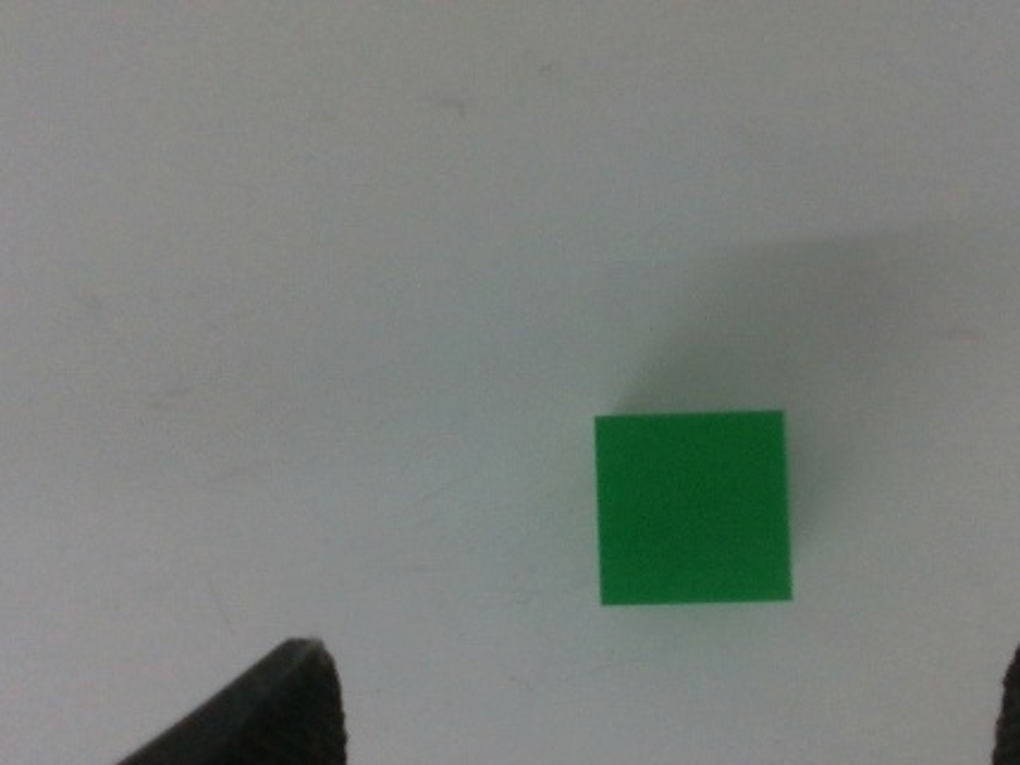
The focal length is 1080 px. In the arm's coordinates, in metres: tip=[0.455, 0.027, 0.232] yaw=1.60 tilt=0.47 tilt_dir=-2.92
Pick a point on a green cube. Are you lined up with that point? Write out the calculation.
Green cube: at (689, 508)
Spot straight below the gripper: (699, 610)
Error right in the picture: about -0.001 m
Error up in the picture: about 0.028 m
Picture right, in the arm's axes = (cos(yaw), sin(yaw)) = (cos(1.60), sin(1.60)) = (-0.029, 1.000)
Picture up, in the arm's axes = (-sin(yaw), cos(yaw)) = (-1.000, -0.029)
Move = error right * picture right + error up * picture up = -0.001 * (-0.029, 1.000) + 0.028 * (-1.000, -0.029) = (-0.028, -0.002) m
Target = tip + move = (0.455, 0.027) + (-0.028, -0.002) = (0.427, 0.025) m
Distance to move = sqrt((-0.028)^2 + (-0.002)^2) = 0.028 m
Lined up (within 0.02 m)? 0.028 >= 0.02, so no
